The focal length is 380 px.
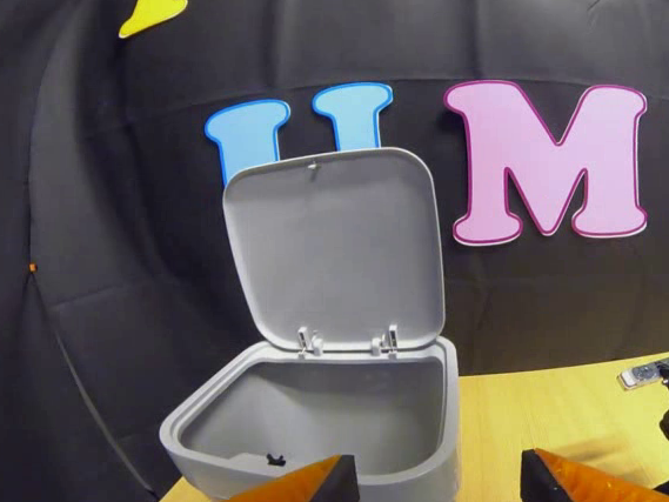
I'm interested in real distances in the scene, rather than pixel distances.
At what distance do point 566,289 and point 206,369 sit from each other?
82.5 centimetres

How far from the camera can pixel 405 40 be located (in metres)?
0.525

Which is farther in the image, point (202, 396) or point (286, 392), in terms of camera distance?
point (286, 392)

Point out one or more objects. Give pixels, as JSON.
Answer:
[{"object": "garbage bin", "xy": [325, 453]}]

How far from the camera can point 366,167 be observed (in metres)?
0.308

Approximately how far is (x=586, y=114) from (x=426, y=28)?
0.311 metres

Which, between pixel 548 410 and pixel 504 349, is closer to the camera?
pixel 548 410

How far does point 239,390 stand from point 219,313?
48.8cm

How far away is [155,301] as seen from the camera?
793 mm

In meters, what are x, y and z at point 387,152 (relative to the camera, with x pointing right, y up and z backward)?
(0.040, 0.093, -0.299)

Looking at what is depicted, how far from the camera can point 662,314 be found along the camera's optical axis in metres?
0.532

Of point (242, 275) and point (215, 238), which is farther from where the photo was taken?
point (215, 238)

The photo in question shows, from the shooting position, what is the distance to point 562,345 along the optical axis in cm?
62.2

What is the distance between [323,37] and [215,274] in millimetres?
545

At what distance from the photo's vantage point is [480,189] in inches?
22.47

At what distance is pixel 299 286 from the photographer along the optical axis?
360 millimetres

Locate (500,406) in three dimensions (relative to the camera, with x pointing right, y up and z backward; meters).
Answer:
(0.287, -0.323, -0.578)

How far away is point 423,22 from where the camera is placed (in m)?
0.507
